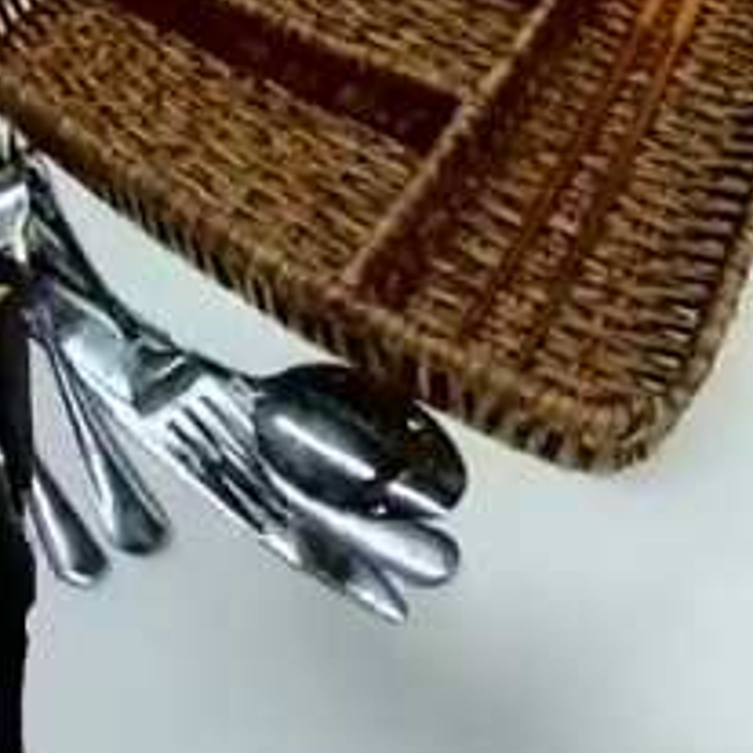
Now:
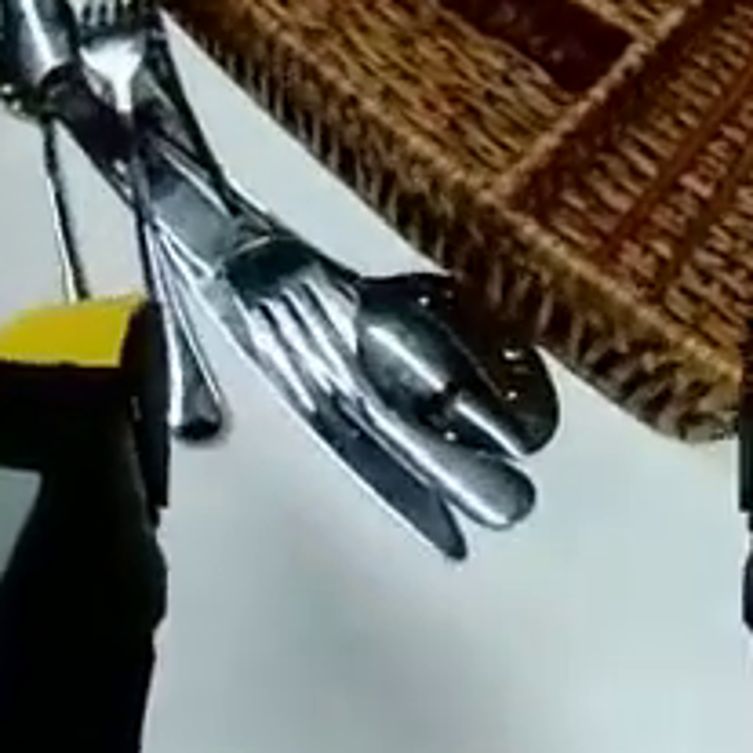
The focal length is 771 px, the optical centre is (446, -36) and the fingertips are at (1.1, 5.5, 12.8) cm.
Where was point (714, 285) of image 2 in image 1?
[596, 318]
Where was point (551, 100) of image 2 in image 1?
[407, 169]
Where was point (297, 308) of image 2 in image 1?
[201, 418]
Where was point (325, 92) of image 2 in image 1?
[178, 217]
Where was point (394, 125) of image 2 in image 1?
[243, 237]
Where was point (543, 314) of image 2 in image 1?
[423, 383]
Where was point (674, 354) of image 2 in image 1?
[534, 409]
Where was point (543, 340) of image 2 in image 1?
[432, 404]
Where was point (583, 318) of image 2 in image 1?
[457, 383]
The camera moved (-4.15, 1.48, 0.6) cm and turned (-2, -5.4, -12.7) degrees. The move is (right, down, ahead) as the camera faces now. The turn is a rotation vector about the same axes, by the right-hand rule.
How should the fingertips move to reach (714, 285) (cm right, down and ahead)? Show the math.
In image 1: (596, 318)
Lens distortion: too large to triangulate
Depth ≈ 22.2 cm
Right of the camera ≈ 8.6 cm
Down from the camera ≈ 10.3 cm
Offset = (right, down, depth) − fingertips = (8.6, 10.3, 22.2) − (1.1, 5.5, 12.8) = (7.5, 4.8, 9.4) cm
Is that point where the fingertips would close? no
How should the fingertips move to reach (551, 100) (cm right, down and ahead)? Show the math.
In image 1: (407, 169)
Lens distortion: small
With the camera's turn undone = (407, 169) rotated by (2, 5.4, 12.7) degrees = (438, 135)
Shift in x = 438 − 551 = -113 px
Pixels from centre = 438 − 446 = -8 px
Depth = (focal length × move right − pixels from centre × move ahead) ÷ shift = (771 × (-4.15) − (-8) × 0.6) ÷ (-113) = (-3199.65 − (-4.8)) ÷ (-113) = -3194.85 ÷ (-113) = 28.3 cm
Right of the camera = (x − centre x) × depth ÷ focal length = (551 − 446) × 28.3 ÷ 771 = 3.9 cm
Down from the camera = (y − centre y) × depth ÷ focal length = (100 − (-36)) × 28.3 ÷ 771 = 5.0 cm
Offset = (right, down, depth) − fingertips = (3.9, 5.0, 28.3) − (1.1, 5.5, 12.8) = (2.8, -0.5, 15.5) cm
Is that point where the fingertips would close? no
